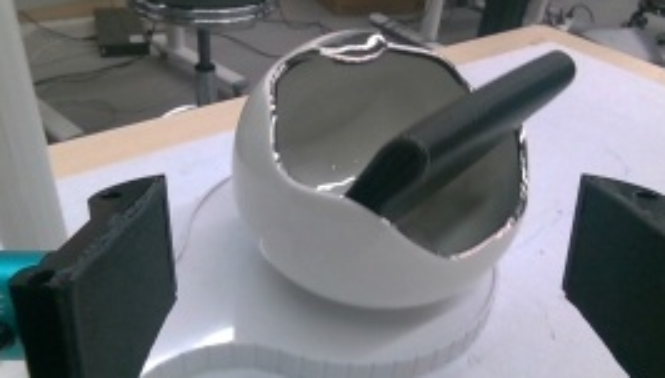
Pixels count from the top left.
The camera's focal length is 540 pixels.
how far is it the black bar seen at [463, 128] to the bowl seen at [348, 249]
(in centimetres) Digits only.
6.0

For this image, determine the depth of the bowl seen at [348, 249]. (in centimetres) Digits only.
20.3

Which sits in front relative to the camera, the surface at [56, 341] or the surface at [66, 168]?
surface at [56, 341]

Please verify whether the lens is less than 9cm from the black bar seen at [463, 128].
no

Estimate, in the real 3D scene, the distance from the surface at [496, 178] to the surface at [423, 111]. (in centimetres) Digits only.
5.8

Between the surface at [496, 178] and the surface at [3, 73], which is further from where the shot was taken?
surface at [496, 178]

Range to the surface at [148, 319]? (in centimetres) Digits only.
8.8

How much distance separates the camera from the surface at [423, 111]? (in centimetres) Digits only.
29.7

